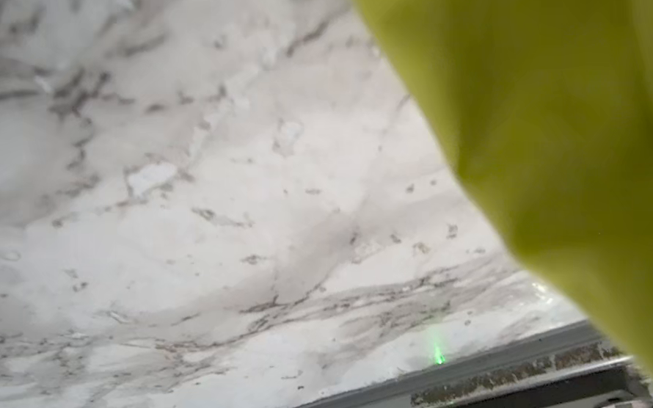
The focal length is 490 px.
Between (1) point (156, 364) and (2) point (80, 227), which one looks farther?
(1) point (156, 364)

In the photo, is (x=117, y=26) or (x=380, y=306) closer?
(x=117, y=26)

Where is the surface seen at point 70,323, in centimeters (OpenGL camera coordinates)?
(-6.3, -2.8, -12.7)

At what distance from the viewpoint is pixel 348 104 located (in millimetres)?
68

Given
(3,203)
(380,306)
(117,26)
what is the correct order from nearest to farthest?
(117,26)
(3,203)
(380,306)

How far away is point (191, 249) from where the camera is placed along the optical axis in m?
0.101

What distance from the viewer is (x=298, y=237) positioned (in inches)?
3.97

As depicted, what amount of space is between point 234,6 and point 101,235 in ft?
0.183

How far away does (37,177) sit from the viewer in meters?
0.078

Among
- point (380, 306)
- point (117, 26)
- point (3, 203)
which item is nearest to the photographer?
point (117, 26)

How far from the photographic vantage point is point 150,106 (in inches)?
2.62

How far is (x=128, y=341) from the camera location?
139 mm

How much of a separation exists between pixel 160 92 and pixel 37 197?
33mm

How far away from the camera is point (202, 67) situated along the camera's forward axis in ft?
0.203

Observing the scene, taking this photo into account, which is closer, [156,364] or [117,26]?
[117,26]

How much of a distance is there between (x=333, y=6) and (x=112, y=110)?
0.032 m

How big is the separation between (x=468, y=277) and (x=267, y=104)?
0.072m

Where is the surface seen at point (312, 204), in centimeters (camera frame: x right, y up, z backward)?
(-0.2, 0.0, -9.0)

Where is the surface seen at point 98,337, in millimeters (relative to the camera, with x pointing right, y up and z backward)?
(-60, -33, -136)

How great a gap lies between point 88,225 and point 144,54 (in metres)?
0.042

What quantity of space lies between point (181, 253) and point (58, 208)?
0.024 m

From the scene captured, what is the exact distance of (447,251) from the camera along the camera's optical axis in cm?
10.7

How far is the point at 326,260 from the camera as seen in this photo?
109 mm
